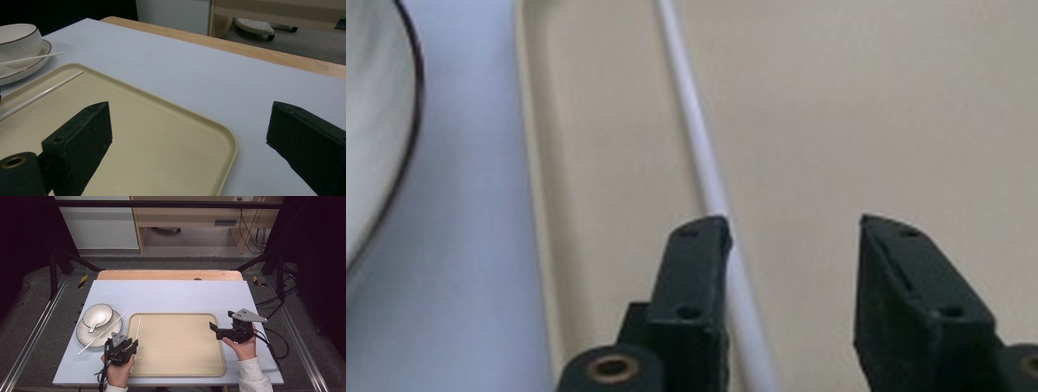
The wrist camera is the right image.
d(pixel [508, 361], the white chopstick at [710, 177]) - 0.067 meters
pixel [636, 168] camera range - 0.164 meters
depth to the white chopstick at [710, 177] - 0.164 meters
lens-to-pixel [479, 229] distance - 0.153 meters
